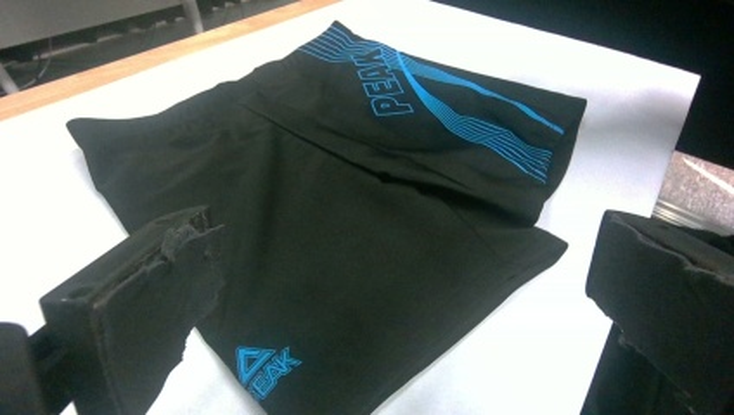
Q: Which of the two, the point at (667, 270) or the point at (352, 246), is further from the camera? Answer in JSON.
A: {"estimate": "point at (352, 246)"}
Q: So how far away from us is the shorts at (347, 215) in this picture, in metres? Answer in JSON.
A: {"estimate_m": 0.271}
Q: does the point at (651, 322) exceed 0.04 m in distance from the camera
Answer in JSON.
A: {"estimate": true}
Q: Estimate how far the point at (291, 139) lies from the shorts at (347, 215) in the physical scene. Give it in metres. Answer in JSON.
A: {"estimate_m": 0.102}
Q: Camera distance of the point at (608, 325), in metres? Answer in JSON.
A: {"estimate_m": 0.223}
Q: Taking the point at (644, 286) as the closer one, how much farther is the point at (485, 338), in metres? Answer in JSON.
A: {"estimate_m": 0.143}
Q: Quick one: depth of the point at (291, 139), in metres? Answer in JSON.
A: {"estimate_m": 0.329}
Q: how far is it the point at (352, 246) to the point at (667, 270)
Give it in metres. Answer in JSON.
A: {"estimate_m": 0.196}
